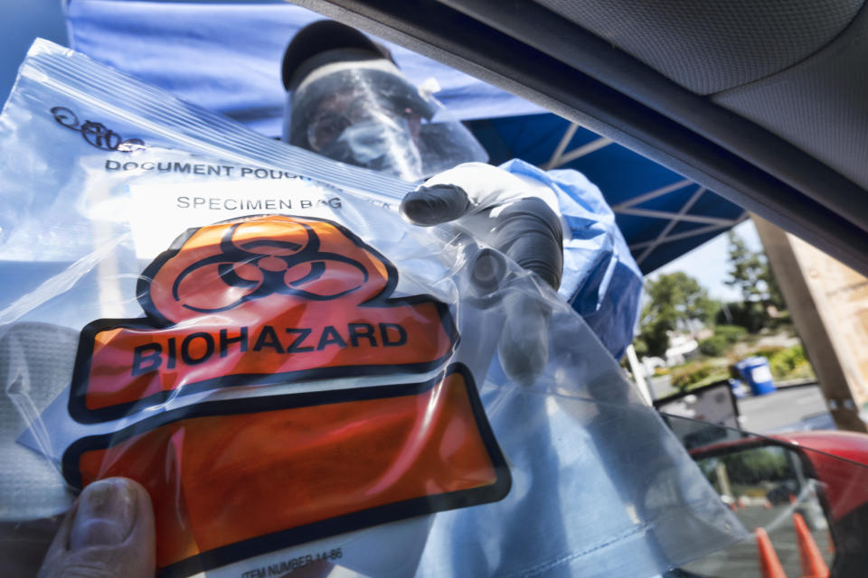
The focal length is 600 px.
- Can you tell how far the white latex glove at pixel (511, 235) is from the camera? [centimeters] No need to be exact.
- About 47 centimeters.
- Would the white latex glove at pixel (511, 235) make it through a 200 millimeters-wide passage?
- yes
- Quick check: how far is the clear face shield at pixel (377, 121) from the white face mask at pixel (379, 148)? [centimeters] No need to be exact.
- Straight line: 5 centimeters.
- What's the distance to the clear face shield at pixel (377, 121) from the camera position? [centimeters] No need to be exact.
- The depth is 73 centimeters.
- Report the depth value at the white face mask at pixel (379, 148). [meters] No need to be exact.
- Looks like 0.70 meters.
